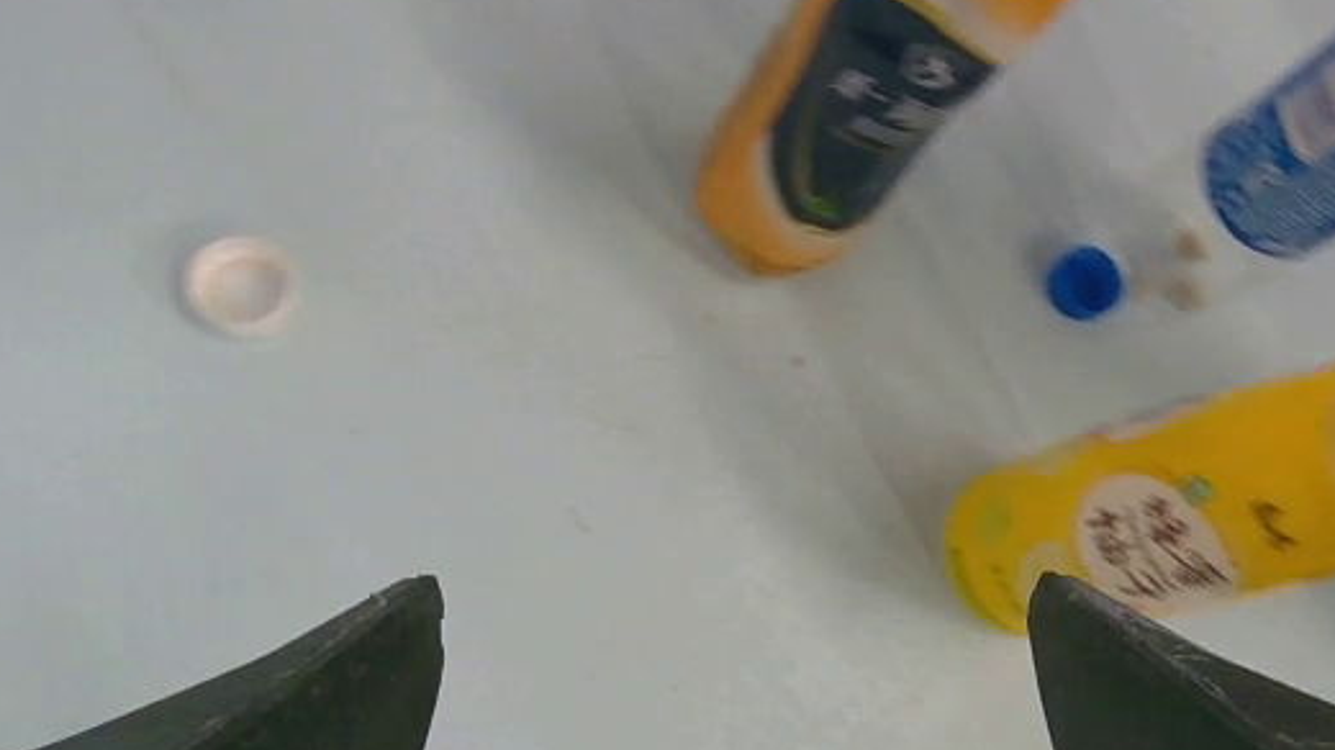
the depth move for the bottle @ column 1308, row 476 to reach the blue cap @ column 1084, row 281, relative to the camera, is farther
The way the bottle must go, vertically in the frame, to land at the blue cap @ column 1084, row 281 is up.
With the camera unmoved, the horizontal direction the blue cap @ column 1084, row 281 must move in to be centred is left.
